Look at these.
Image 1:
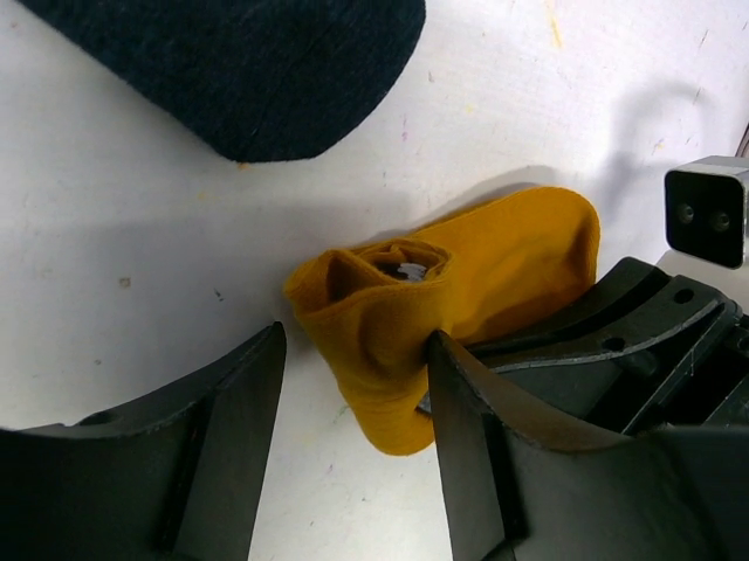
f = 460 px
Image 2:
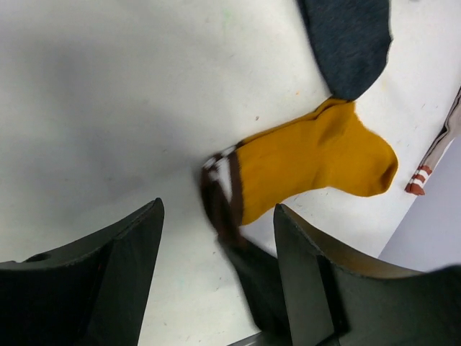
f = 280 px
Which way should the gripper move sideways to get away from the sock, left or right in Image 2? left
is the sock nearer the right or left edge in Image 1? right
